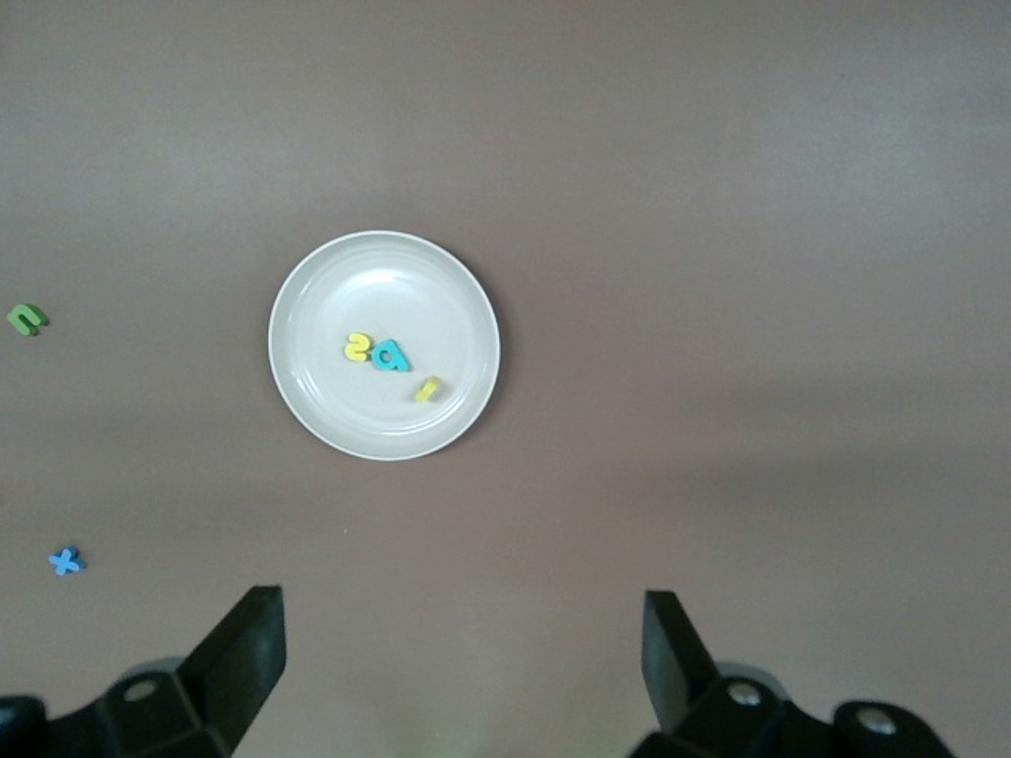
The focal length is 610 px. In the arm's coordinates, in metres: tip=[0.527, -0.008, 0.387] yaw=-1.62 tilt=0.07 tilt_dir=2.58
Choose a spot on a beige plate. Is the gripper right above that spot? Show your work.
Beige plate: at (340, 285)
Where the gripper would land: (508, 370)
Offset right in the picture ≈ -0.145 m
Offset up in the picture ≈ 0.078 m
Picture right, in the arm's axes = (cos(yaw), sin(yaw)) = (cos(-1.62), sin(-1.62)) = (-0.049, -0.999)
Picture up, in the arm's axes = (-sin(yaw), cos(yaw)) = (0.999, -0.049)
Move = offset right × picture right + offset up × picture up = -0.145 × (-0.049, -0.999) + 0.078 × (0.999, -0.049) = (0.085, 0.141) m
Target = tip + move = (0.527, -0.008) + (0.085, 0.141) = (0.612, 0.133) m
Distance to move = √(0.085² + 0.141²) = 0.165 m
Lined up (within 0.02 m)? 0.165 ≥ 0.02, so no
